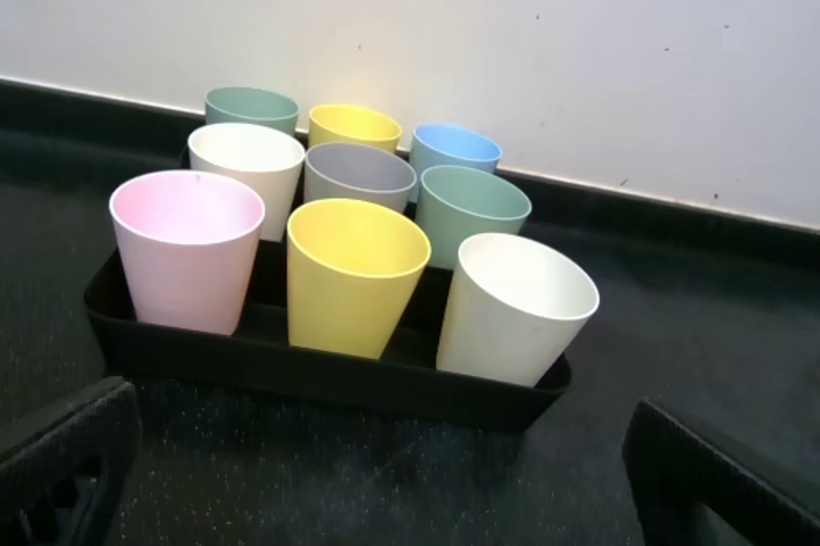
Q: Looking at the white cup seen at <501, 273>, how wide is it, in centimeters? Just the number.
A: 6.5
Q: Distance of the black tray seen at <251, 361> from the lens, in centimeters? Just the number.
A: 26.7
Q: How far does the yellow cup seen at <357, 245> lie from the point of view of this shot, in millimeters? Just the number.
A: 312
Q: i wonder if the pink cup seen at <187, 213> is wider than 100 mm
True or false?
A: False.
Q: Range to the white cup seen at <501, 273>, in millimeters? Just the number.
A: 295
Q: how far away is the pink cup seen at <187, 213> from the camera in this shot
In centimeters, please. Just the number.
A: 29.8
